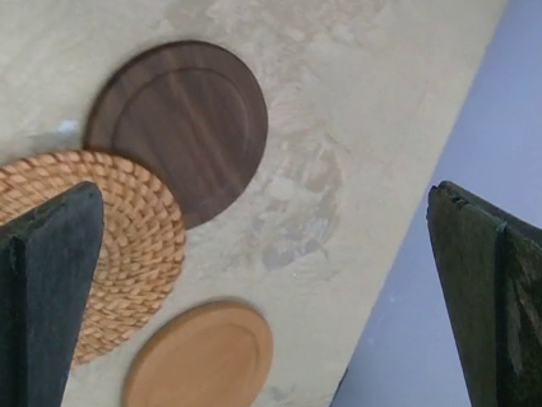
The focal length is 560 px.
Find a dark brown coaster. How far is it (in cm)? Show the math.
Location: (179, 112)
Opposite edges: (149, 169), (238, 59)
Apparent span = √((238 - 149)² + (169 - 59)²) = 141 px
Actual span ≈ 6.4 cm
Distance = focal length · actual span / apparent span = 560 · 6.4 / 141 = 25.4 cm
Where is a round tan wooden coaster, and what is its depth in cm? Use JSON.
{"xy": [198, 373], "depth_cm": 29.8}
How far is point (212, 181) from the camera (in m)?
0.265
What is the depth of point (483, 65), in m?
0.399
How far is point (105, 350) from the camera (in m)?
0.261
